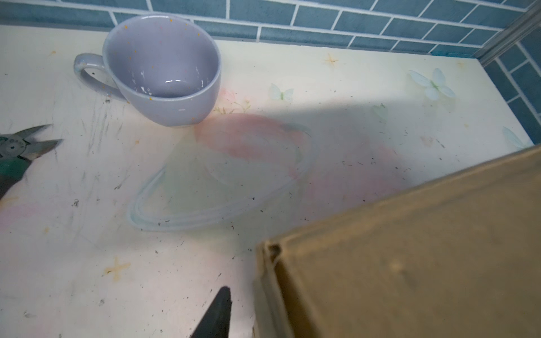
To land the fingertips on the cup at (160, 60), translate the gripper 135mm to the left, 113mm up and 241mm forward.
